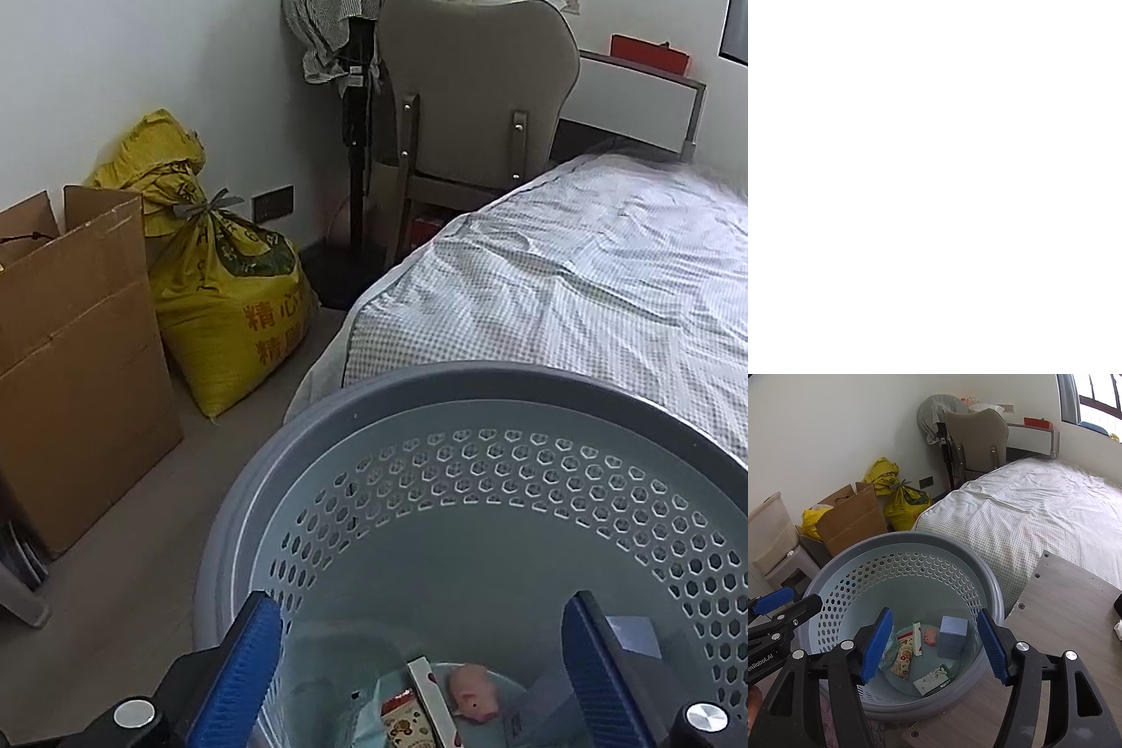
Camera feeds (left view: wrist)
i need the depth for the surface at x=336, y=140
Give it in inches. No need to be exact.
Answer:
It's about 66 inches away.
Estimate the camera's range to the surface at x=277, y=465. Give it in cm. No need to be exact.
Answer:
I'd estimate 21 centimeters.
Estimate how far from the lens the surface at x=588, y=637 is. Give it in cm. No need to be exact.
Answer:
Its depth is about 9 centimeters.
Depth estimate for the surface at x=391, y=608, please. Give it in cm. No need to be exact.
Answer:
33 centimeters or so.
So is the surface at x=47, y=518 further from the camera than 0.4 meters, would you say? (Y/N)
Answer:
Y
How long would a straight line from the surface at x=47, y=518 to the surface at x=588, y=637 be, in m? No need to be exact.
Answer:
Best guess: 1.01 meters.
